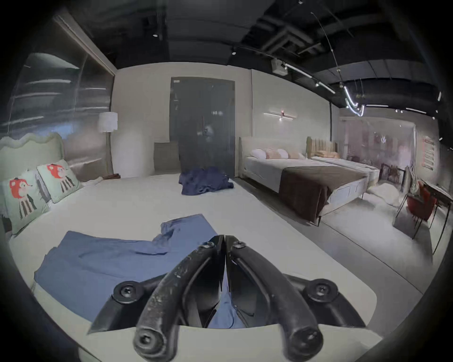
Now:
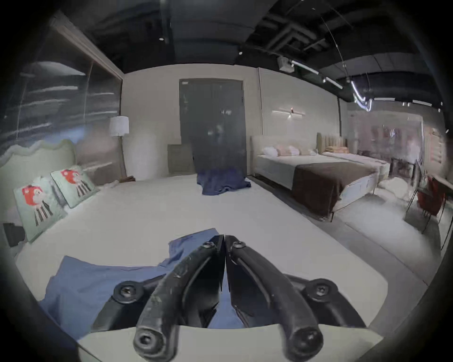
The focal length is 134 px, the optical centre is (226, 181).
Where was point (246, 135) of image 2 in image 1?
[236, 136]
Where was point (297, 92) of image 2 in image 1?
[289, 95]
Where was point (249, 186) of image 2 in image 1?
[231, 187]
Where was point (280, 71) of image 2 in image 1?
[273, 74]
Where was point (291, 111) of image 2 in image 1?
[282, 114]
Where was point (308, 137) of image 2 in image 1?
[298, 140]
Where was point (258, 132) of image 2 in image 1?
[248, 134]
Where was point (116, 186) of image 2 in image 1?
[100, 182]
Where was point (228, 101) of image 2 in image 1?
[219, 101]
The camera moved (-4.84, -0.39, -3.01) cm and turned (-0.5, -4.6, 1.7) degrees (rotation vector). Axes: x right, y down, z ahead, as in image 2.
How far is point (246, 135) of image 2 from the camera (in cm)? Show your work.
In image 1: (236, 136)
Lens distortion: small
Corrected for the turn = (236, 136) rotated by (0.5, 4.6, -1.7) degrees = (246, 134)
Disparity in y = 134 - 135 = -1 px, too small to triangulate
Estimated depth ≈ 297.8 cm
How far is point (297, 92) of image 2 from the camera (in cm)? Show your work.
In image 1: (289, 95)
Lens distortion: too large to triangulate
Estimated depth ≈ 291.6 cm
